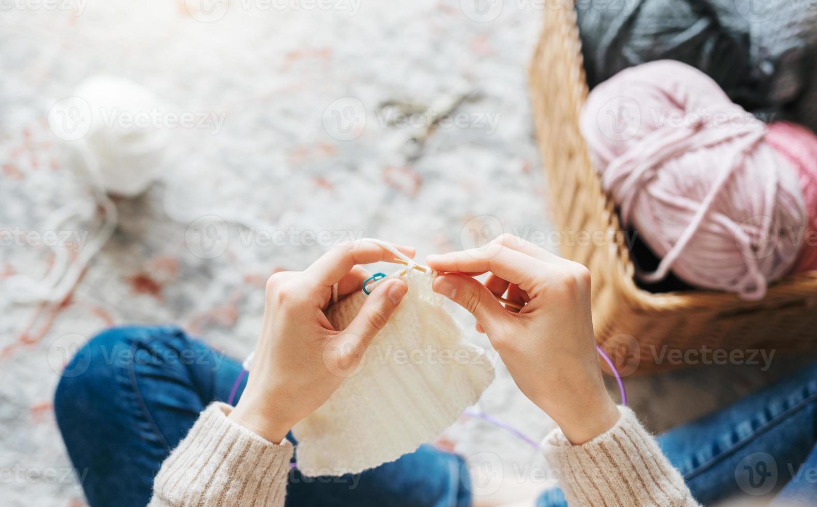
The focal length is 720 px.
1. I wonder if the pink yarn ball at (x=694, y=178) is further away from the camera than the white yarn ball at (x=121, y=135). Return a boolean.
false
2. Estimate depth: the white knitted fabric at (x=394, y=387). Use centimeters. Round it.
About 36 cm.
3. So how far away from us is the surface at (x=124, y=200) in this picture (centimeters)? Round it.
Roughly 57 cm.
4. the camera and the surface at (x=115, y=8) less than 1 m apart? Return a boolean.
true
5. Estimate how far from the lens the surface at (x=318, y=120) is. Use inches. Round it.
Roughly 24 in.
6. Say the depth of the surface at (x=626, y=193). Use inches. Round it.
17 in.
